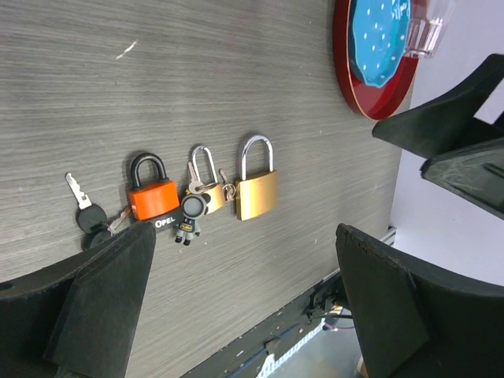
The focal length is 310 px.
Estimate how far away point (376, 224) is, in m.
0.743
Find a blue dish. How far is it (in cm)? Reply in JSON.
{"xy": [380, 21], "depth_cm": 50.1}
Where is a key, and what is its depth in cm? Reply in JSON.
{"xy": [91, 216], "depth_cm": 25.6}
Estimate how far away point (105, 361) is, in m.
0.097
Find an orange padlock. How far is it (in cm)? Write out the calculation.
Pixel: (154, 201)
Edge pixels: (144, 153), (160, 230)
Size in pixels = sqrt((160 - 144)^2 + (230 - 153)^2) = 79 px
Physical size: about 7.1 cm
Distance = focal length * physical size / size in pixels = 310 * 7.1 / 79 = 27.9 cm
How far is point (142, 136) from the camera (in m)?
0.277
